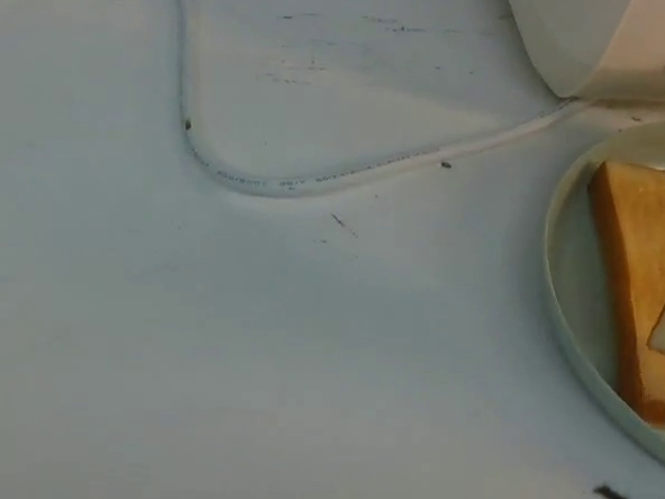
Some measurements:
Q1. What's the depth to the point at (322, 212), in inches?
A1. 16.6 inches

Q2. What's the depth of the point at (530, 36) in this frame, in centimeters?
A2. 48.6 centimeters

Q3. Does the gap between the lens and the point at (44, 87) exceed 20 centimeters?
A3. Yes

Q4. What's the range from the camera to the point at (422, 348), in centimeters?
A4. 39.0 centimeters

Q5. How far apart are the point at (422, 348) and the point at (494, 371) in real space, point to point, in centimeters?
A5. 2.8 centimeters

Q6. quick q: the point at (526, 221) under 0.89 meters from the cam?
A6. Yes

